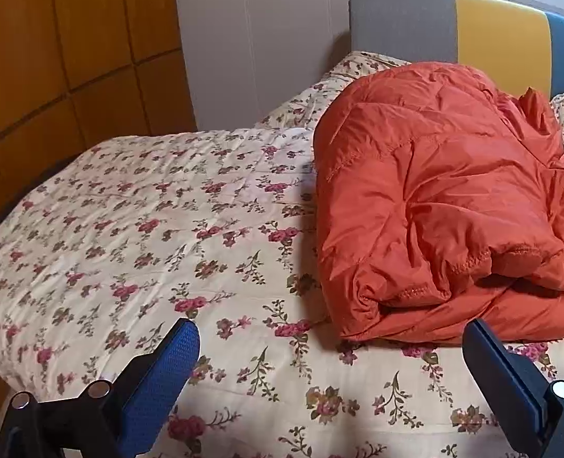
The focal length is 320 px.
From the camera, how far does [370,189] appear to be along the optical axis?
0.237 metres

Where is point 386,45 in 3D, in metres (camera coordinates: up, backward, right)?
(0.640, -0.948, 0.340)

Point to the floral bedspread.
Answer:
(206, 239)

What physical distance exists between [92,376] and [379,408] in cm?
24.1

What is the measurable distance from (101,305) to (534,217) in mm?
406

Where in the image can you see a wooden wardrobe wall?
(18, 39)

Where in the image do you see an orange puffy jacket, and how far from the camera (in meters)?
(446,208), 0.193 meters

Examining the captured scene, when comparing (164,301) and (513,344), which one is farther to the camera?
(164,301)

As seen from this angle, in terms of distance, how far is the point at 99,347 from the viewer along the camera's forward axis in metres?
0.257

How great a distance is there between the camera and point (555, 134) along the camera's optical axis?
9.64 inches

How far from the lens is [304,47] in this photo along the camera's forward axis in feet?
4.390

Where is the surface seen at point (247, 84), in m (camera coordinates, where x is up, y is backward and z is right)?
(0.745, -1.559, -0.199)

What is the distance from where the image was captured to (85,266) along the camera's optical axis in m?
0.365

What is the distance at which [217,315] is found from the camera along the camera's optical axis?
10.67 inches

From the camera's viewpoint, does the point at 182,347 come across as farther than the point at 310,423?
No

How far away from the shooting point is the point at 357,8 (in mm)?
938

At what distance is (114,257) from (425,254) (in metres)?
0.353

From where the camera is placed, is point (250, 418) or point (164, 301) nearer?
point (250, 418)

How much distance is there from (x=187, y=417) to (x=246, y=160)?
1.287 ft

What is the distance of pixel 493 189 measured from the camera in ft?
0.644
